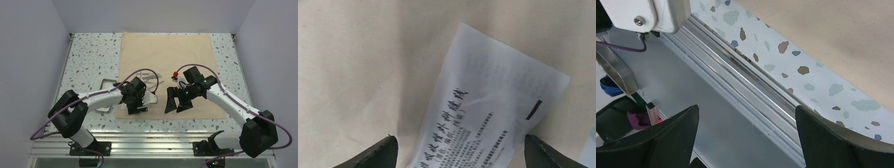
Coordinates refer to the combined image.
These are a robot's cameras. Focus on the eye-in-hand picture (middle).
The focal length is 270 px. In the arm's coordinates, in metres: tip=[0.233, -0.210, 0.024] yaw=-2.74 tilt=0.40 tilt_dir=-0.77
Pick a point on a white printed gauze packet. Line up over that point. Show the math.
White printed gauze packet: at (482, 154)
Where the gripper would land: (463, 132)
Error right in the picture ≈ 0.011 m
Error up in the picture ≈ -0.015 m
Picture right, in the arm's axes = (cos(yaw), sin(yaw)) = (cos(-2.74), sin(-2.74)) = (-0.920, -0.391)
Picture up, in the arm's axes = (-sin(yaw), cos(yaw)) = (0.391, -0.920)
Move = error right × picture right + error up × picture up = 0.011 × (-0.920, -0.391) + (-0.015) × (0.391, -0.920) = (-0.016, 0.009) m
Target = tip + move = (0.233, -0.210) + (-0.016, 0.009) = (0.217, -0.201) m
Length of the move = √((-0.016)² + 0.009²) = 0.018 m
Already lined up (within 0.02 m)? 0.018 < 0.02, so yes
